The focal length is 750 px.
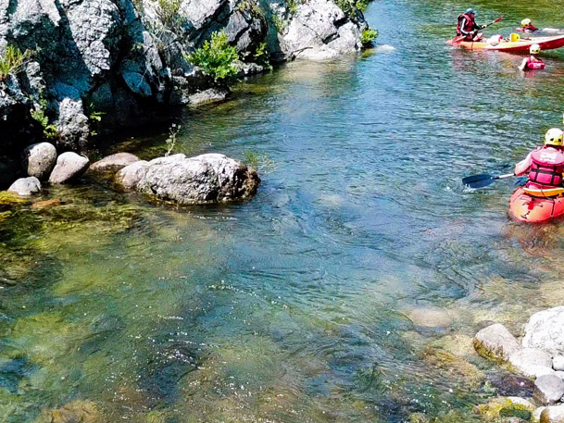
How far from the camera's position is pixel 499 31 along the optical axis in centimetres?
2461

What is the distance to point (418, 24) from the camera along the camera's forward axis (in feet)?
86.3

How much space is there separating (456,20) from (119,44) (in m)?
15.3

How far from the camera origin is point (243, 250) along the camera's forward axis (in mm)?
10459

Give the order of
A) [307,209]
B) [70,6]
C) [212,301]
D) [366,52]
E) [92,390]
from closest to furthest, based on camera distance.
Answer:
[92,390] < [212,301] < [307,209] < [70,6] < [366,52]

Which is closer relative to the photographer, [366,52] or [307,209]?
[307,209]

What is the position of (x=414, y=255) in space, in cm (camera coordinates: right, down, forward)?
(182, 60, 1024)

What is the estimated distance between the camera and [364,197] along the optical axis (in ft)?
40.1

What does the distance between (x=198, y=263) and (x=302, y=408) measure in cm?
337

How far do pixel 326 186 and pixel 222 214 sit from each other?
2009mm

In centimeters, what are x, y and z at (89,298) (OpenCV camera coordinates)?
(-231, 104, 912)

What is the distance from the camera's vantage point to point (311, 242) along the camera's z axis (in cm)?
1070

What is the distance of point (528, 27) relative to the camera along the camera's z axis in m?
22.5

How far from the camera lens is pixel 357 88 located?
1859cm

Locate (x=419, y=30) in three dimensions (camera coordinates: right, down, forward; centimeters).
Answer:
(468, -619, 2533)

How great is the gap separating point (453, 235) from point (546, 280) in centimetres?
171

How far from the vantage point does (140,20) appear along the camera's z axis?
53.4 ft

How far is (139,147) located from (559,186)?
768cm

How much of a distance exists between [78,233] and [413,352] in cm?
531

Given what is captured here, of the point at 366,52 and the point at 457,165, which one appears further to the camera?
the point at 366,52

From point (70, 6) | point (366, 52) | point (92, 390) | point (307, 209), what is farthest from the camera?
point (366, 52)

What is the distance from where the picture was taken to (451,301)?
356 inches

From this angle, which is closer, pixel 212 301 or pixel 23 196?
pixel 212 301
